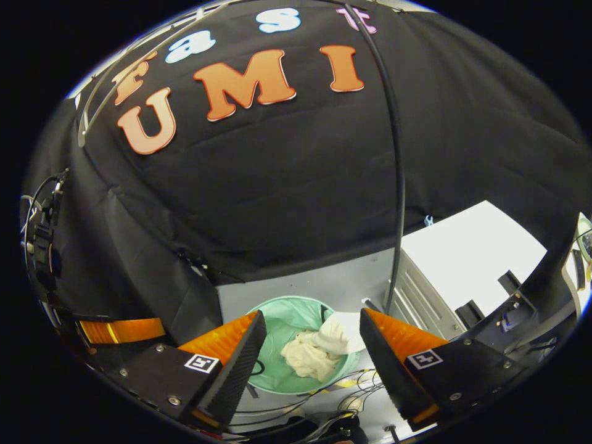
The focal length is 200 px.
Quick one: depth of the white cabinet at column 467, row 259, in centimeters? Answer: 38.9
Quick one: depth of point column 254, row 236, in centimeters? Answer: 110.3
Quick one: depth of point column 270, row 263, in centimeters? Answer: 125.8
